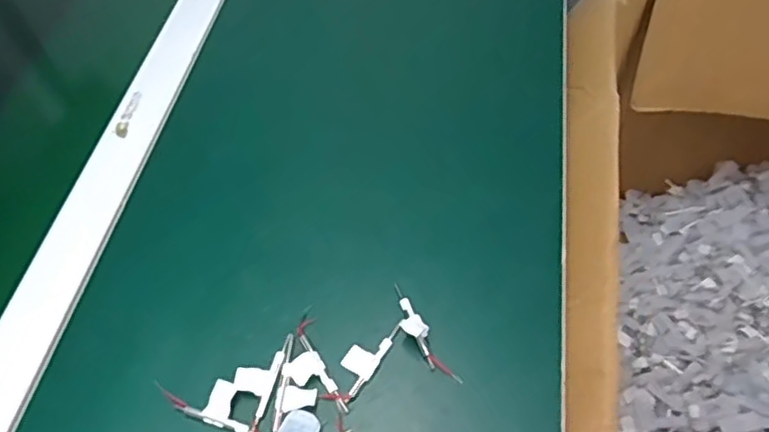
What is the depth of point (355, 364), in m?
0.364
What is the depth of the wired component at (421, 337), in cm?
37.6
